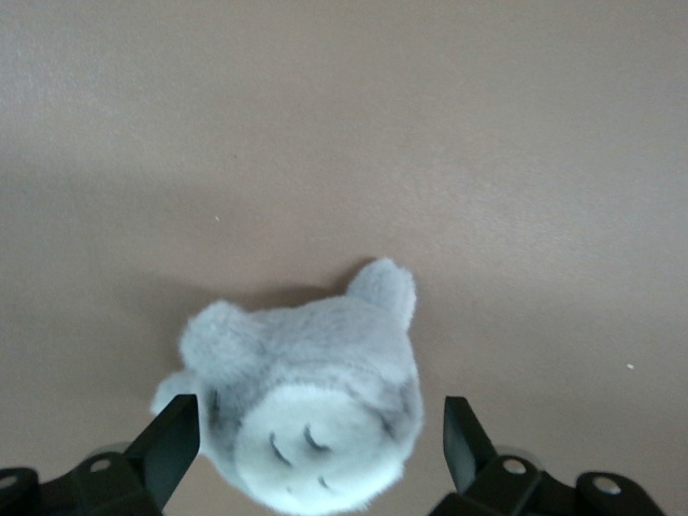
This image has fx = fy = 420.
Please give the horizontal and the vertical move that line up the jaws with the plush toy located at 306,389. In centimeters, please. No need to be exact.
0 cm to the left, 3 cm up
